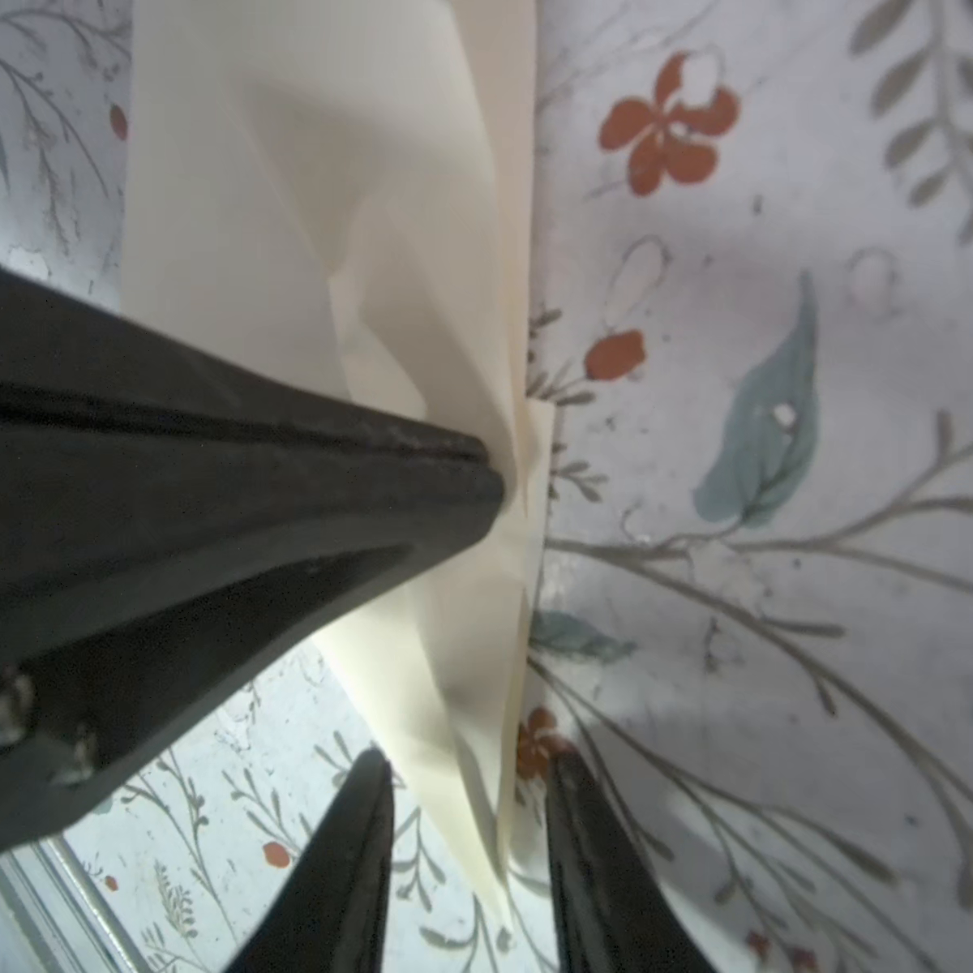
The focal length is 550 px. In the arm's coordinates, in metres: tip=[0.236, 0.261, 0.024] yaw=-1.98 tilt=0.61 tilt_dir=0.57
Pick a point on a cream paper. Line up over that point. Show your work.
Cream paper: at (370, 295)
Spot straight below the gripper: (488, 757)
Gap right in the picture ≈ -0.025 m
Gap up in the picture ≈ 0.080 m
Picture right, in the arm's axes = (cos(yaw), sin(yaw)) = (cos(-1.98), sin(-1.98)) = (-0.398, -0.917)
Picture up, in the arm's axes = (-sin(yaw), cos(yaw)) = (0.917, -0.398)
Move = gap right · picture right + gap up · picture up = -0.025 · (-0.398, -0.917) + 0.080 · (0.917, -0.398) = (0.083, -0.009) m
New position = tip + move = (0.236, 0.261) + (0.083, -0.009) = (0.319, 0.252) m
Length of the move = √(0.083² + (-0.009)²) = 0.083 m
Lined up already (within 0.02 m)? 0.083 ≥ 0.02, so no
